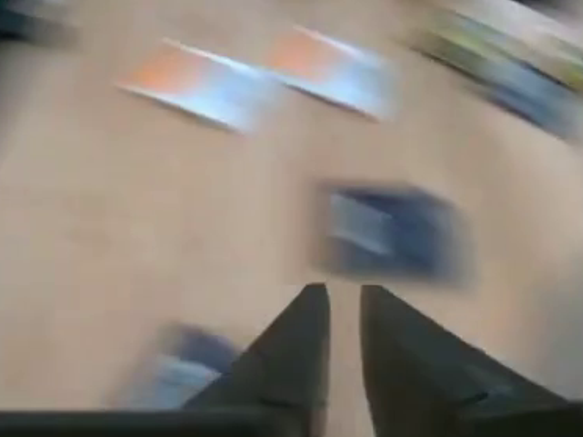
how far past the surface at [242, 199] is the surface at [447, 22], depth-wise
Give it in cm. It's 14.5 centimeters deeper.
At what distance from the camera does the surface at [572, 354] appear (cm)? About 25.9 centimeters from the camera.
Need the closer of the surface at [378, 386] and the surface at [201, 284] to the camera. It's the surface at [378, 386].
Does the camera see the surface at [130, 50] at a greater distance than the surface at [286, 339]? Yes
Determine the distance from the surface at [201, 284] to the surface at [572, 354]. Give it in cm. It's about 19.6 centimeters.
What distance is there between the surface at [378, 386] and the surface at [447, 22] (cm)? They're about 43.1 centimeters apart.
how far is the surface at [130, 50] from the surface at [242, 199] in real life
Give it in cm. Around 17.1 centimeters.
